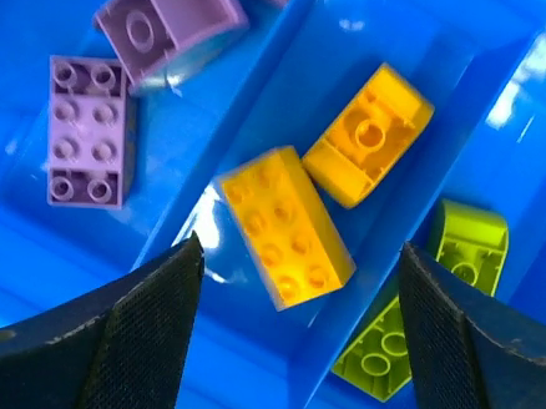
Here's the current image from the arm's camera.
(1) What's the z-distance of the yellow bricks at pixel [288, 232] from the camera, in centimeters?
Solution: 20.7cm or so.
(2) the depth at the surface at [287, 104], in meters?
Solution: Estimated at 0.232m.
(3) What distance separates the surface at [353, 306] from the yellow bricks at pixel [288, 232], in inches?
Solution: Around 1.6in.
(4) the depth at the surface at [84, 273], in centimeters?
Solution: The surface at [84, 273] sits about 22.0cm away.
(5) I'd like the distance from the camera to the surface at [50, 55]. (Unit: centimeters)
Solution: Its depth is about 21.3cm.
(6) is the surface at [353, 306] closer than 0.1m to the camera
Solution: No
